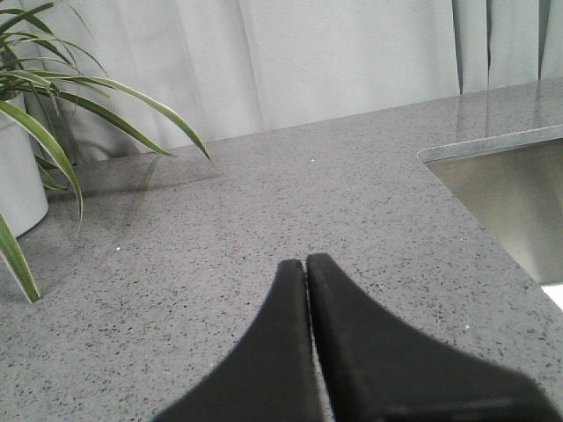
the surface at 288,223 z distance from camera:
377 millimeters.
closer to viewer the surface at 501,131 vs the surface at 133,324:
The surface at 133,324.
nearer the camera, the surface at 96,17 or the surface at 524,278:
The surface at 524,278.
